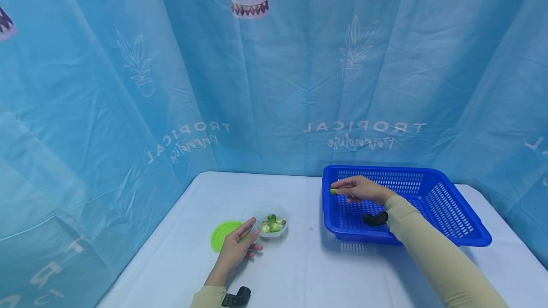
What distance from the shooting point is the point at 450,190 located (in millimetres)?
561

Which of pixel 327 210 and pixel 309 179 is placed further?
pixel 309 179

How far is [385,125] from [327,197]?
0.32m

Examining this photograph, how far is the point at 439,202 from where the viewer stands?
58.6 cm

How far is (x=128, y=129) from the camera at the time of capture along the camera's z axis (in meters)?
0.50

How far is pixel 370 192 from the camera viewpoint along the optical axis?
51.9 centimetres

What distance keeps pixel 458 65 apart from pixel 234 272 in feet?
2.62

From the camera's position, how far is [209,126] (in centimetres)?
74.4

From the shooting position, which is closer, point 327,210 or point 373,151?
point 327,210

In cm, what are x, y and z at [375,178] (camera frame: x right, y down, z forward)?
(32.1, 9.2, 69.2)

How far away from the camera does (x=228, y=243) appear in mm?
507

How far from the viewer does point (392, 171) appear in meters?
0.68

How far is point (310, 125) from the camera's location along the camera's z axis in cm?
68.9

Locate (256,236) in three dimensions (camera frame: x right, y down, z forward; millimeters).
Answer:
(-57, 235, 523)

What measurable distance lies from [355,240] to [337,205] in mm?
117

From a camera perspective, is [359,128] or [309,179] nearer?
[359,128]

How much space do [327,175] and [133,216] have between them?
1.789 ft

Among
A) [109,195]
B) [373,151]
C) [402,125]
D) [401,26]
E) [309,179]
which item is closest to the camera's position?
[109,195]

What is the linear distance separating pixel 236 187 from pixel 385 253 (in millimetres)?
524

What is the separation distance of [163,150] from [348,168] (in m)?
0.59

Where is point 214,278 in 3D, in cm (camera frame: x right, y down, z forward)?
(-13.7, 29.4, 43.7)

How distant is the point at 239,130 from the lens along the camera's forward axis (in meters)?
0.71

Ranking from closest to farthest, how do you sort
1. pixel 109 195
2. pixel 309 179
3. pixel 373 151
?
1. pixel 109 195
2. pixel 373 151
3. pixel 309 179
